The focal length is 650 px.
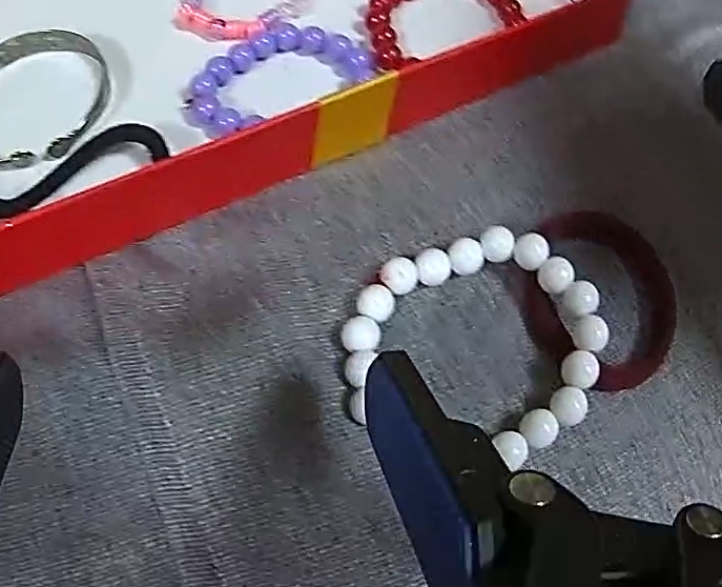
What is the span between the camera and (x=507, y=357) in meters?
0.168

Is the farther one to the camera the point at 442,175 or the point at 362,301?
the point at 442,175

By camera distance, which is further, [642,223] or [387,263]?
[642,223]

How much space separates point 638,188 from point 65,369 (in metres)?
0.182

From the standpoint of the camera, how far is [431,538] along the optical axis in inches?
3.66

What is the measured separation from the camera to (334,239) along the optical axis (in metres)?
0.181

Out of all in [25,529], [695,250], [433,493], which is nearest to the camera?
[433,493]

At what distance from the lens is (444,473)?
0.094m

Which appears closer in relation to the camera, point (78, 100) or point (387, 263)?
point (387, 263)

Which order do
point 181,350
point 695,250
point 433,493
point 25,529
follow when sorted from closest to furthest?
point 433,493 → point 25,529 → point 181,350 → point 695,250

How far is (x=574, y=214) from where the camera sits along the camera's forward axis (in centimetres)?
19.0

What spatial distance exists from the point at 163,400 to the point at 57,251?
2.04 inches

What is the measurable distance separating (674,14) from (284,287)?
22.1 centimetres

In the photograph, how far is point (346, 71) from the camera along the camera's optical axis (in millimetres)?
208

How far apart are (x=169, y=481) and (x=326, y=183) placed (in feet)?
0.317

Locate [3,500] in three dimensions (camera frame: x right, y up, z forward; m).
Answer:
(-0.085, -0.055, 0.138)

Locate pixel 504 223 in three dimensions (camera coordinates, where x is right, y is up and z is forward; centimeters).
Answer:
(4.3, 1.9, 18.8)

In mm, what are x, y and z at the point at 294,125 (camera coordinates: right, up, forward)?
(-17, 45, 170)

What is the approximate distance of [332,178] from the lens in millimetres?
192

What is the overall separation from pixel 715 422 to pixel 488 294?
0.079 metres

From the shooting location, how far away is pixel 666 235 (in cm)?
19.1

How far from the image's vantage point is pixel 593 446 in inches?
6.23

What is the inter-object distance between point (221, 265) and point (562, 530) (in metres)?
0.122
